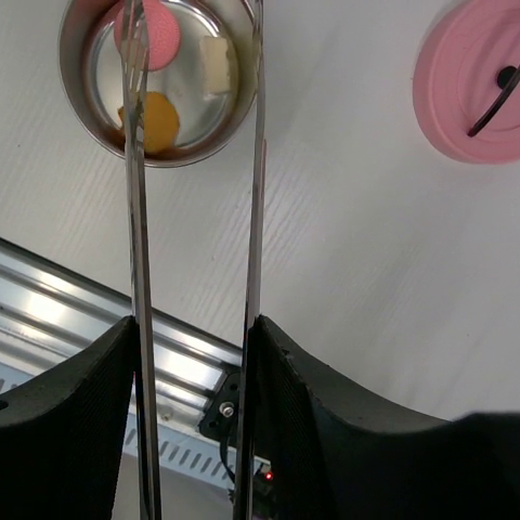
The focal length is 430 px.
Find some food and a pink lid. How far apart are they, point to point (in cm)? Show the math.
Food: at (163, 124), depth ≈ 29.1 cm
Pink lid: at (482, 38), depth ≈ 29.7 cm
Gap across the image ≈ 23.4 cm
Depth gap = 29.7 − 29.1 = 0.6 cm
Straight-line distance = √(gap across the image² + depth gap²) = √(23.4² + 0.6²) = 23.4 cm
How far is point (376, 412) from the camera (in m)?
0.070
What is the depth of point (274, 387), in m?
0.104
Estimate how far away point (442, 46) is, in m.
0.295
